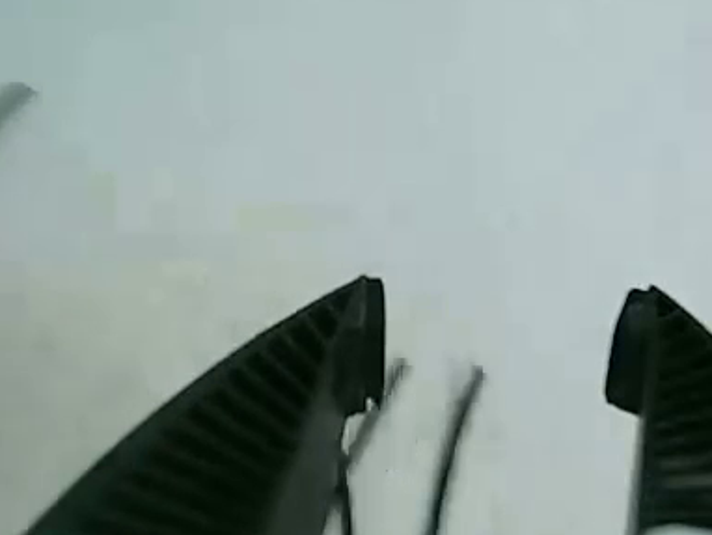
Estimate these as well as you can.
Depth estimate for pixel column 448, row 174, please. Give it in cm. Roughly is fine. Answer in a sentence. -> It's 42 cm away.
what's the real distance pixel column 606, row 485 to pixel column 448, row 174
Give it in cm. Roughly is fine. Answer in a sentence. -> I get 16 cm.
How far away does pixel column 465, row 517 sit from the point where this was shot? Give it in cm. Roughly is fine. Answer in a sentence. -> It's roughly 36 cm from the lens.
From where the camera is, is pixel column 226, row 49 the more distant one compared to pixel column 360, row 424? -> yes
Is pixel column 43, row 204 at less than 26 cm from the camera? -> no
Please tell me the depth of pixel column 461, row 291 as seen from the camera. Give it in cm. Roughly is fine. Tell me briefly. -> Depth: 39 cm.
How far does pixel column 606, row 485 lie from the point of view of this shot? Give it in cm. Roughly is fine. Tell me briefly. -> Somewhere near 36 cm.
